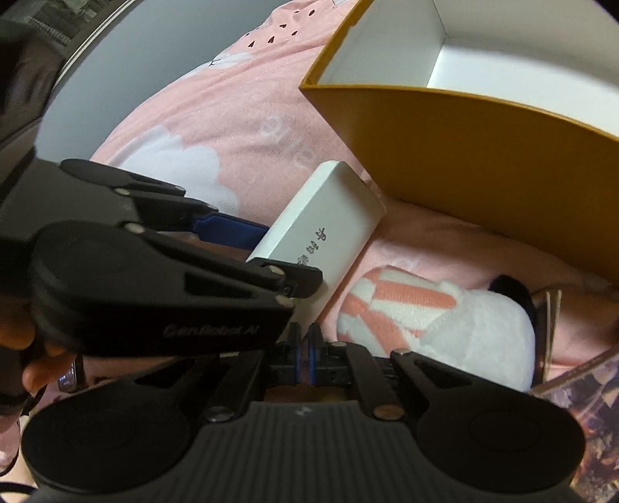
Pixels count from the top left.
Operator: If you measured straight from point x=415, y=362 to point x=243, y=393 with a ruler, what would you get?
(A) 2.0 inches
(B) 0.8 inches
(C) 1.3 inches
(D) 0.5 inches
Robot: A
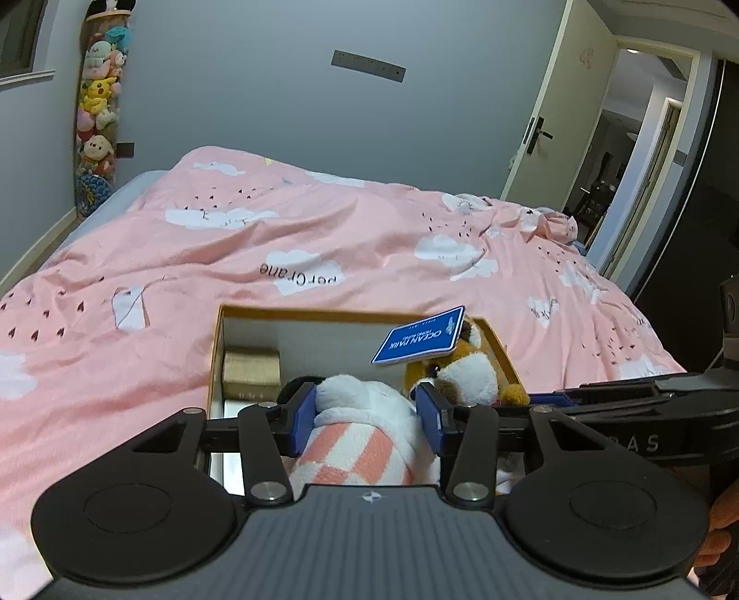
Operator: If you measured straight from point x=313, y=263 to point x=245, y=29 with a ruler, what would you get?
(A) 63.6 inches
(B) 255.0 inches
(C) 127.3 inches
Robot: A
